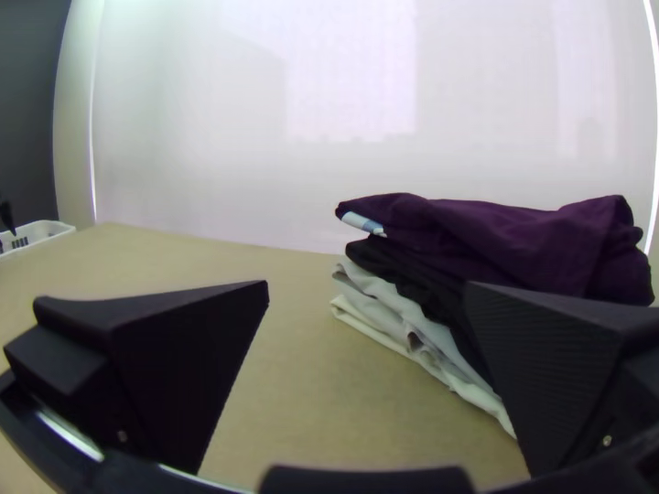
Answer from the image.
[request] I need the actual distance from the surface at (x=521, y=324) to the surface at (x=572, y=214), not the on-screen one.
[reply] The surface at (x=521, y=324) and the surface at (x=572, y=214) sit about 20cm from each other.
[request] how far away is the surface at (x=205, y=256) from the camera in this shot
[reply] The image puts the surface at (x=205, y=256) at a depth of 58cm.
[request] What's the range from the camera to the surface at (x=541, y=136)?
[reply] The distance between the lens and the surface at (x=541, y=136) is 52cm.
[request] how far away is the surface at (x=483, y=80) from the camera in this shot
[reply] The camera is separated from the surface at (x=483, y=80) by 52cm.
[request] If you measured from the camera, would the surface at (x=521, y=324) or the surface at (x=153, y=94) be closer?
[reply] Comparing the surface at (x=521, y=324) and the surface at (x=153, y=94), the smaller distance from the camera belongs to the surface at (x=521, y=324).
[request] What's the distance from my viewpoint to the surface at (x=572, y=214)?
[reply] From the lens, the surface at (x=572, y=214) is about 19cm away.
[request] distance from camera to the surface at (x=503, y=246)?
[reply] The distance from the camera to the surface at (x=503, y=246) is 20cm.
